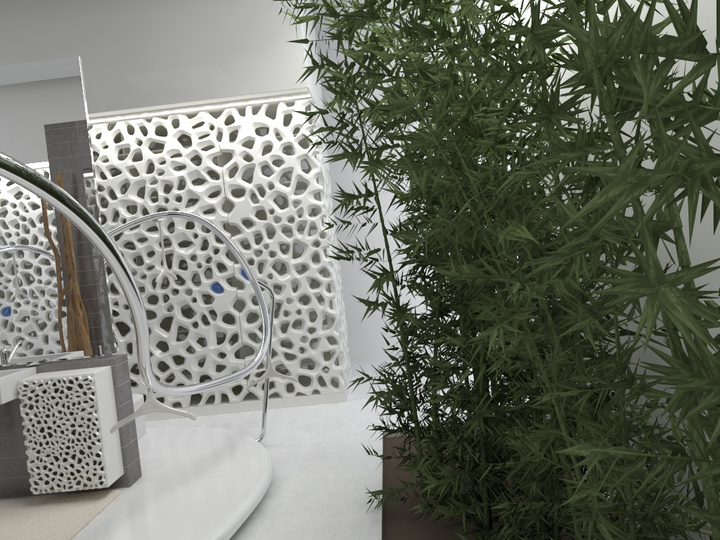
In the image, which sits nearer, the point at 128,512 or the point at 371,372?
the point at 128,512

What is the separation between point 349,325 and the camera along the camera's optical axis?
8.64 m

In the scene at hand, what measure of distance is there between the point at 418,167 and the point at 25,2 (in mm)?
6062

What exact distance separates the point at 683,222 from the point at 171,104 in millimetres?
5137

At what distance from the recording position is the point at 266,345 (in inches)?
182

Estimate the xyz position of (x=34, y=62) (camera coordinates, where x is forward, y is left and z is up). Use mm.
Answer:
(4123, 2151, 1369)

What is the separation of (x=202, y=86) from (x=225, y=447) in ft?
11.0

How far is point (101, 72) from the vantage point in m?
5.97

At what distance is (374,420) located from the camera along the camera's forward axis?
559 cm

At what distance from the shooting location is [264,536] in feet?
11.4

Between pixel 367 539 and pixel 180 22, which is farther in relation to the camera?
pixel 180 22

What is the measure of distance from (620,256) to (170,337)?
5701mm

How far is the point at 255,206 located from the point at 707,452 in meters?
5.48

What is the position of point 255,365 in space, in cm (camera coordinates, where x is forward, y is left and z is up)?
(440, 74, -67)

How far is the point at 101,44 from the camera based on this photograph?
5.96 m

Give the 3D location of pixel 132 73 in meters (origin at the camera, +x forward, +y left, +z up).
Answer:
(5.95, 2.17, 1.88)

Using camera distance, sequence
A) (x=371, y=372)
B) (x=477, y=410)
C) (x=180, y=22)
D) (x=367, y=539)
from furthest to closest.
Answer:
(x=371, y=372) > (x=180, y=22) > (x=367, y=539) > (x=477, y=410)

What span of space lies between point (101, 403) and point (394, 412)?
181cm

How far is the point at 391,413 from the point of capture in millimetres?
3840

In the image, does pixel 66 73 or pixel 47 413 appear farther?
pixel 66 73

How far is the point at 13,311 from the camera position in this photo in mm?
4190

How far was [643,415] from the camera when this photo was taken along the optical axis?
5.44 feet

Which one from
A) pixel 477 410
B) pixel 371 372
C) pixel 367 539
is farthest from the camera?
pixel 371 372
